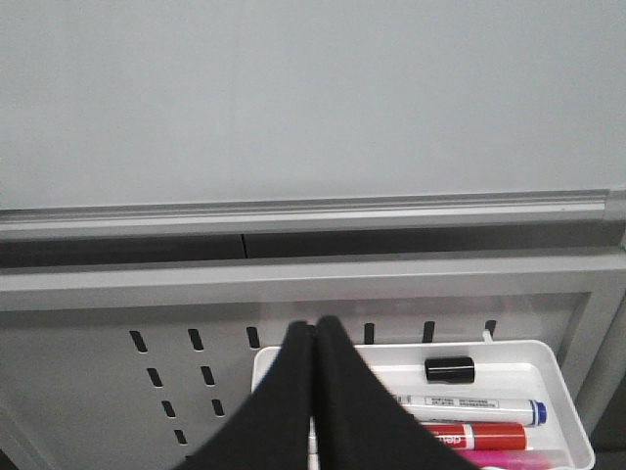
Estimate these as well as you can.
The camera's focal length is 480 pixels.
[request] What is the vertical displacement of the white tray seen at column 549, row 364 from the gripper axis in the gripper frame? A rough figure will do.
[reply] down by 125 millimeters
[request] Please state the horizontal and vertical adjustment that aligns the gripper's axis with the loose black cap. A rough figure will do.
[reply] right by 92 millimeters, down by 136 millimeters
[request] Advance the TCP 100 millimeters along its approach direction: would it remain short of the white tray?
[reply] yep
[request] Distance from the jaw tips to the loose black cap along the approach axis? A rough figure will do.
[reply] 173 millimeters
